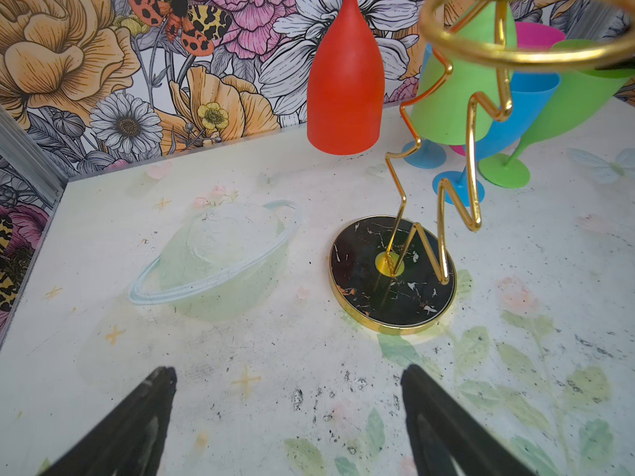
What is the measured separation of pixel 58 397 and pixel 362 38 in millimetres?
475

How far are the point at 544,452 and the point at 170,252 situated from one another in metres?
0.473

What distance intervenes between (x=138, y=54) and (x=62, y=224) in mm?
307

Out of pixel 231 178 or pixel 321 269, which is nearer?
pixel 321 269

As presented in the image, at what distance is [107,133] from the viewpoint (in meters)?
0.491

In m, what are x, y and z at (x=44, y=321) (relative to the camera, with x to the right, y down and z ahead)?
(-0.372, 0.107, 0.331)

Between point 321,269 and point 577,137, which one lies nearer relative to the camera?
point 321,269

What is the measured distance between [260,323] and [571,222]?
45.0cm

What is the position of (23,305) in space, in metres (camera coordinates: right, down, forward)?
(-0.420, 0.091, 0.343)

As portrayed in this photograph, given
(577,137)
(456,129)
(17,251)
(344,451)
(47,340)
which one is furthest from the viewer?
(577,137)

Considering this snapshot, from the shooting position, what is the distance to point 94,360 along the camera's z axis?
0.306m

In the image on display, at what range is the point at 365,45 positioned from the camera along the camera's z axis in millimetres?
236

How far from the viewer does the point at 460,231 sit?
0.412 metres

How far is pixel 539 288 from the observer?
362 mm

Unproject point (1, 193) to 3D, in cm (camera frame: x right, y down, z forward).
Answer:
(-54.5, -7.2, 40.5)

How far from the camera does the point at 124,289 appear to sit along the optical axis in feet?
1.178

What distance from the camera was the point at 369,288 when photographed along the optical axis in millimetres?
338

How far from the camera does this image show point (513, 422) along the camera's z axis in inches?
11.19

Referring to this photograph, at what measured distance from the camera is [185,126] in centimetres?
53.2

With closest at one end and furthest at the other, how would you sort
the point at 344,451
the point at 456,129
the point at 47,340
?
the point at 344,451
the point at 456,129
the point at 47,340

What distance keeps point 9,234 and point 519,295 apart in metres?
0.774

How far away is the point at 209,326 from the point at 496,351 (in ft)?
1.085
